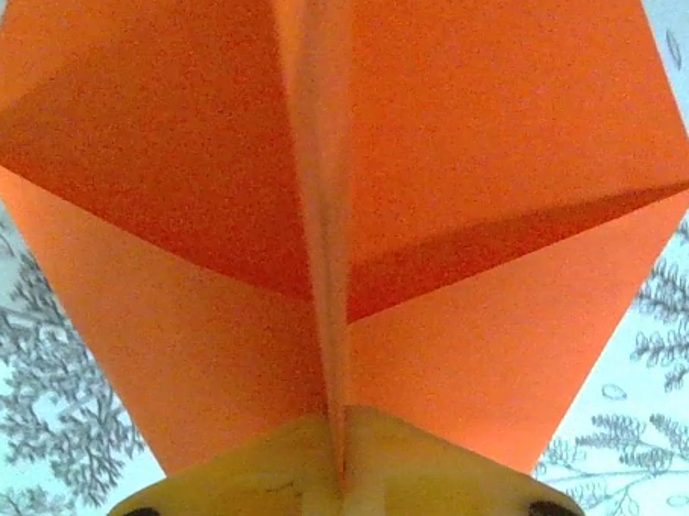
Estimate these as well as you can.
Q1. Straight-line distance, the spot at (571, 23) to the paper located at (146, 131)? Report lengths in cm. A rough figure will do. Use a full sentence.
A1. distance from the spot at (571, 23) to the paper located at (146, 131) is roughly 6 centimetres

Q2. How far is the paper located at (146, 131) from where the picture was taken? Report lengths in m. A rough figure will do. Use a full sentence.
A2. The range from the camera to the paper located at (146, 131) is 0.08 metres.

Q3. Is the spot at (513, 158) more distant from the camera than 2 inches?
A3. Yes

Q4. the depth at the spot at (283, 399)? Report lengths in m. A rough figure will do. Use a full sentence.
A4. The spot at (283, 399) appears at a camera distance of 0.09 metres.

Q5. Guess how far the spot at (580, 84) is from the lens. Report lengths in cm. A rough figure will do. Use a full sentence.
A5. Looking through the camera, the spot at (580, 84) is about 8 centimetres away.

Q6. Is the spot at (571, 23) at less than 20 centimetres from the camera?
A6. Yes

